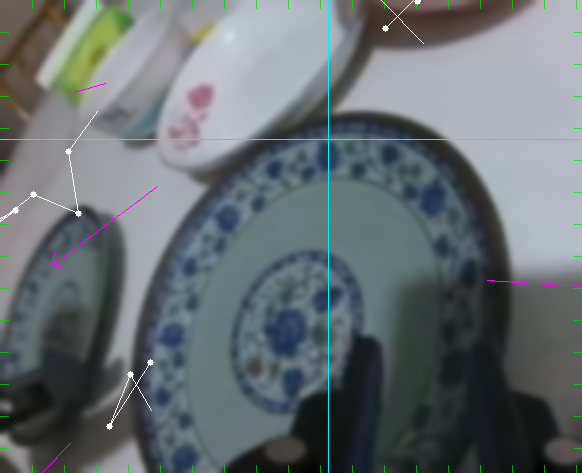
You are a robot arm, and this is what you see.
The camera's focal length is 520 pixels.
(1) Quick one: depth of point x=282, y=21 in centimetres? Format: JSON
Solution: {"value_cm": 35.2}
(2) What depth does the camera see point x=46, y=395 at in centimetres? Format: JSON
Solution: {"value_cm": 19.9}
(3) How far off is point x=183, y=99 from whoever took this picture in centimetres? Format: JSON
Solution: {"value_cm": 36.4}
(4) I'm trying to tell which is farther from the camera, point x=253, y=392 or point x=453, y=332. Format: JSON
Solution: {"value": "point x=253, y=392"}
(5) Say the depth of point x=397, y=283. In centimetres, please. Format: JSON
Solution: {"value_cm": 19.1}
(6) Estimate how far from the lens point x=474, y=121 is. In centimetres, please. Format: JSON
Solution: {"value_cm": 21.0}
